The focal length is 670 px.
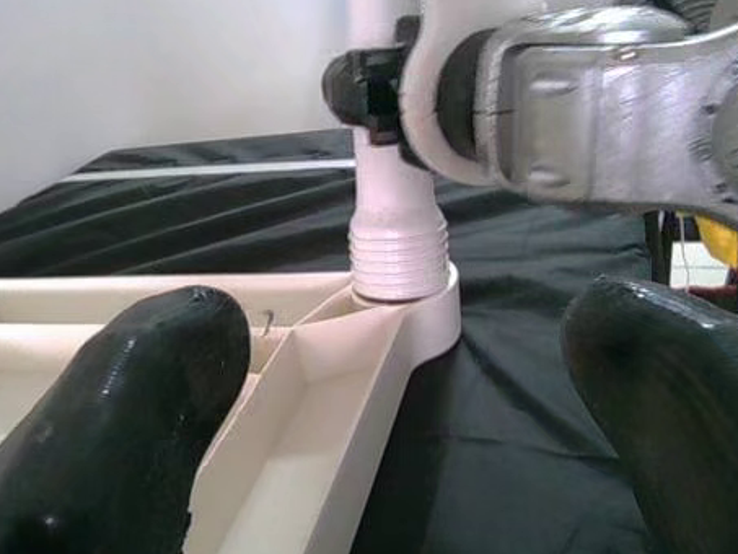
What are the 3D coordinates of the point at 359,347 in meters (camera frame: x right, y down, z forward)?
(-0.005, 0.035, 0.327)

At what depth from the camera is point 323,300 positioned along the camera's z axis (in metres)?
0.358

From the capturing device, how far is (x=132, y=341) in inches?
2.98

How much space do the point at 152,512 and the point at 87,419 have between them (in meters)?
0.012

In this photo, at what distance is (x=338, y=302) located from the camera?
34.9 centimetres

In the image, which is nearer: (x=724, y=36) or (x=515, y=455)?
(x=724, y=36)

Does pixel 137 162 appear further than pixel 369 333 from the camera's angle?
Yes

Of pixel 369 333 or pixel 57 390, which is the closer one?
pixel 57 390

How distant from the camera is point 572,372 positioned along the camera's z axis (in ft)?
0.333

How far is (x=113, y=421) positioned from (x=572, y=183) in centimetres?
15.8

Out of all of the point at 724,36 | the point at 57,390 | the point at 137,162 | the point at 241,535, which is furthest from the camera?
the point at 137,162

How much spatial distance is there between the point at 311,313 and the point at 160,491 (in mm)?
272

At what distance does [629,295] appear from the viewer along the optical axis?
0.287 feet

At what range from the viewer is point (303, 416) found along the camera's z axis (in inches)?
12.19

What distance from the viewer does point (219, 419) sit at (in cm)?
8.8

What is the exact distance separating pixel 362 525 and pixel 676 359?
0.201 m

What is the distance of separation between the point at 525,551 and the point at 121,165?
671 millimetres

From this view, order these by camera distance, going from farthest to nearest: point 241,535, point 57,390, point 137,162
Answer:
point 137,162, point 241,535, point 57,390

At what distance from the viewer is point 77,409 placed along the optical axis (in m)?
0.065

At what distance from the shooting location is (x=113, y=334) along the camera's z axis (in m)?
0.078

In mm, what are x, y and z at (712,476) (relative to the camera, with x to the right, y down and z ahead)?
(35, 20, 68)

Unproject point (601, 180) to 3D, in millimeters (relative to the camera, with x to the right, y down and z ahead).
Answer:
(65, -27, 187)

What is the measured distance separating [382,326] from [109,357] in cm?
25.5
